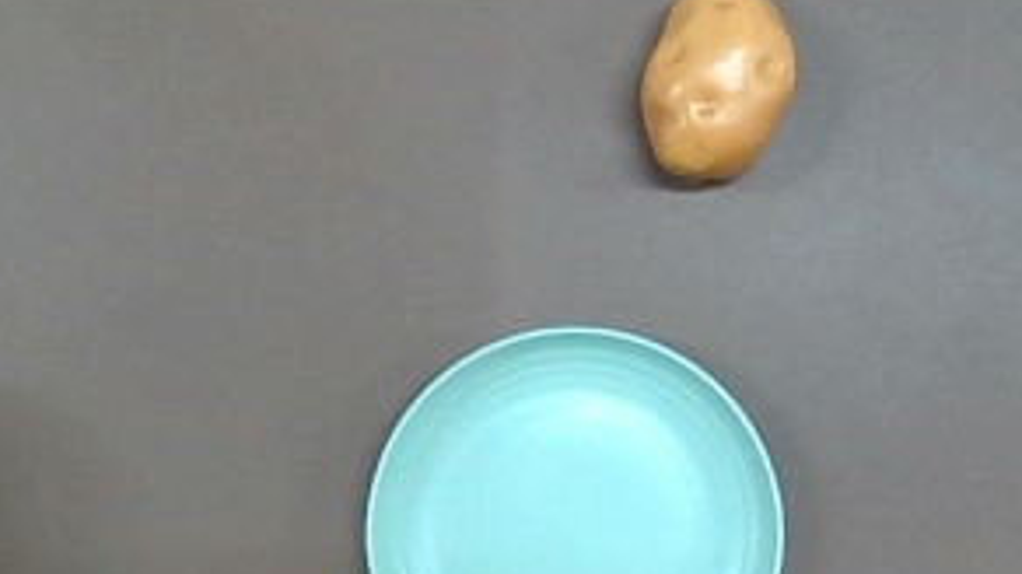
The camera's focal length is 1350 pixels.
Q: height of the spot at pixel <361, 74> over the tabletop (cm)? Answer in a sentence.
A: Measured up from the tabletop, the spot at pixel <361, 74> is at 0.0 cm.
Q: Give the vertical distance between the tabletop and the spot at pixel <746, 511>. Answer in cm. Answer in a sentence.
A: Measured up from the tabletop, the spot at pixel <746, 511> is at 1.6 cm.
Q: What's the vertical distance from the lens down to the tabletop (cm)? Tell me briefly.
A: The lens's height over the tabletop is 66.0 cm.
